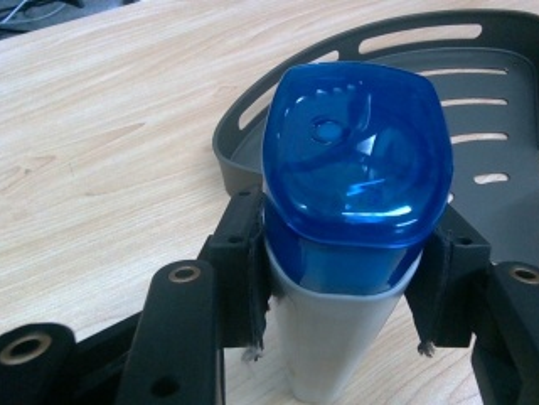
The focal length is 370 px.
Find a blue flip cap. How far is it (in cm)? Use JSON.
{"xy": [357, 164], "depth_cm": 7.4}
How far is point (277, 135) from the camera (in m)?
0.078
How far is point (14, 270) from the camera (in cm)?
23.3
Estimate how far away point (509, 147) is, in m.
0.274
